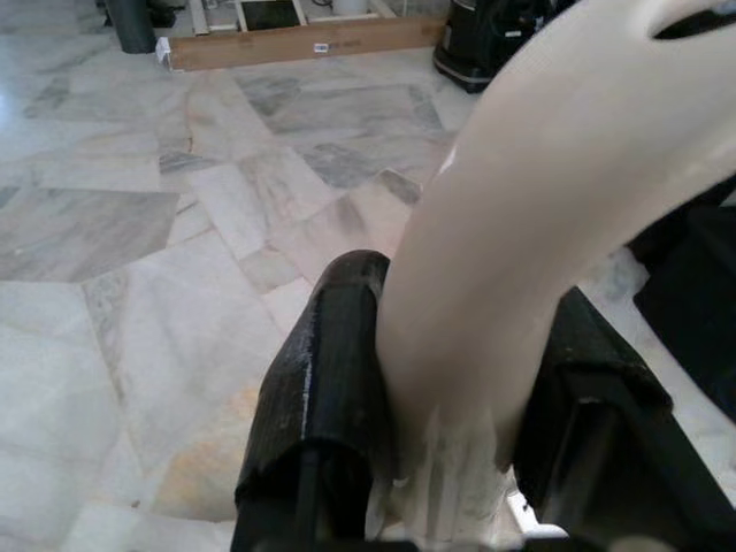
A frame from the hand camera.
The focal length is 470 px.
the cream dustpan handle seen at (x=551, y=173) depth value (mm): 63
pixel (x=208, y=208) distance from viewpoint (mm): 1153
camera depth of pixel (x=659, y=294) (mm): 989
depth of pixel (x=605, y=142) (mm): 60
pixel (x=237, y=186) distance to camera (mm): 1214
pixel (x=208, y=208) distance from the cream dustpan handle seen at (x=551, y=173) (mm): 1179
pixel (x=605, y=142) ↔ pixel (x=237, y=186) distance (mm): 1231
